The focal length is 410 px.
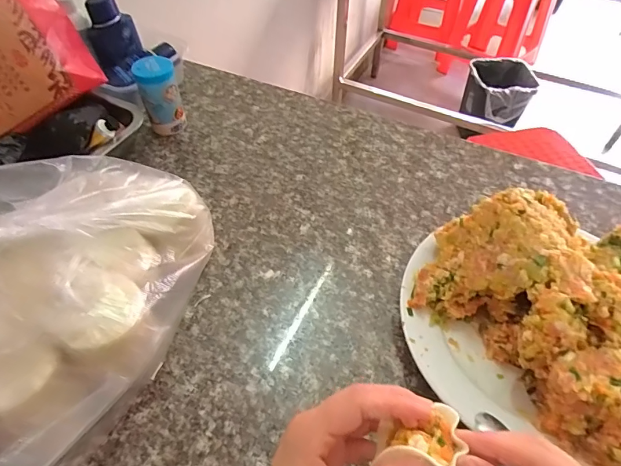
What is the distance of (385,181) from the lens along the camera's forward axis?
1.683ft

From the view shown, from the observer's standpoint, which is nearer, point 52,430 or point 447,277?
point 52,430

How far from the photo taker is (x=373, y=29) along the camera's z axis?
187.1 cm

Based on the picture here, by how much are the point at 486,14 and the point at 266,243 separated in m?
2.089

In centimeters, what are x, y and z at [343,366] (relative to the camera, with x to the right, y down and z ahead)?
(2.9, 11.9, 36.9)

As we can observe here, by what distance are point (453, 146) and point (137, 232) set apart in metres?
0.411

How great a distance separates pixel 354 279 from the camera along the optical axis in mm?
426

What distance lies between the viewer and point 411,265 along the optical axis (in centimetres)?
40.4

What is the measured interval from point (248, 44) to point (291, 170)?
829mm

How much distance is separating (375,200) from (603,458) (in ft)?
1.017

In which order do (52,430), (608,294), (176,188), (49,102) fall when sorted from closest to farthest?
(52,430) → (608,294) → (176,188) → (49,102)

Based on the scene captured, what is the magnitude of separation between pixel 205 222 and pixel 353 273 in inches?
6.22

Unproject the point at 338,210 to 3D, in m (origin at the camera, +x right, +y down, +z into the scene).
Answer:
(0.033, -0.027, 0.483)

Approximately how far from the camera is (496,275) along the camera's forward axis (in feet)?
1.129

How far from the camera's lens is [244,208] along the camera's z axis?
48.3cm

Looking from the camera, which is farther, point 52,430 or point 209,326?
point 209,326

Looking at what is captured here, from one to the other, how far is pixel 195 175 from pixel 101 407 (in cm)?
29.4

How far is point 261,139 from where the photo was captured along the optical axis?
559 mm

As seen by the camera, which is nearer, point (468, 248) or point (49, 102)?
point (468, 248)

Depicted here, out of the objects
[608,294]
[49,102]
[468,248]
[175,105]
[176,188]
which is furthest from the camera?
[175,105]

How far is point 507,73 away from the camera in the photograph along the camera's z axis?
5.338 feet

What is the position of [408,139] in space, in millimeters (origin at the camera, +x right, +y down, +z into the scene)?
(133, -126, 564)

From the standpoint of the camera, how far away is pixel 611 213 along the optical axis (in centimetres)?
48.3
